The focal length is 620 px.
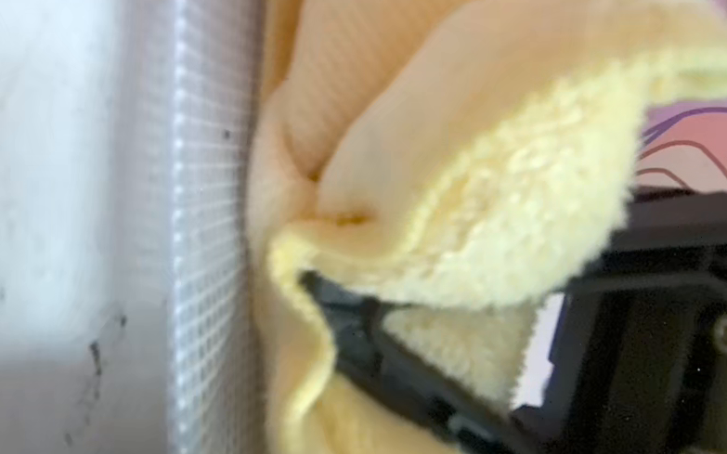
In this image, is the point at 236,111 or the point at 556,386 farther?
the point at 556,386

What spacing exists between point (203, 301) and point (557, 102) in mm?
54

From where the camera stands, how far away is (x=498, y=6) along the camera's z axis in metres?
0.08

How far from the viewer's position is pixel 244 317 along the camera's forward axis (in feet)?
0.34

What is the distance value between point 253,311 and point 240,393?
0.042 ft

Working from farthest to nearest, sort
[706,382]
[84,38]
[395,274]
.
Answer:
[706,382] → [395,274] → [84,38]

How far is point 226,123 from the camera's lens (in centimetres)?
9.4

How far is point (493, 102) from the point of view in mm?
76

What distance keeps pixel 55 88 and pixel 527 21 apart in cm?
5.4

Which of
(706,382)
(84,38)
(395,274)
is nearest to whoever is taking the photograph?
(84,38)

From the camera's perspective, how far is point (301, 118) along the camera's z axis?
0.10 m

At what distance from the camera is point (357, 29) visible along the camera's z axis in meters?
0.09

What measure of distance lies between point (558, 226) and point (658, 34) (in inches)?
0.97

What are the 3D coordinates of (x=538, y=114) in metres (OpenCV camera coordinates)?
(0.018, -0.012, 0.076)

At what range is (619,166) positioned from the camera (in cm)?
8.6

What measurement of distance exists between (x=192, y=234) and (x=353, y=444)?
4.3 centimetres

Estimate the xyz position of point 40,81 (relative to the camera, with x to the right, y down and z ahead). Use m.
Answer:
(-0.036, -0.015, 0.062)

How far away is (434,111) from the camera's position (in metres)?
0.08

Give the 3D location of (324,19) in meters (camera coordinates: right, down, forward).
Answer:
(-0.006, -0.028, 0.090)

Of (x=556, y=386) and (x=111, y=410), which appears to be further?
(x=556, y=386)

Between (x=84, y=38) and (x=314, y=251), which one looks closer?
(x=84, y=38)

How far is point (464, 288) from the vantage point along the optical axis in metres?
0.09
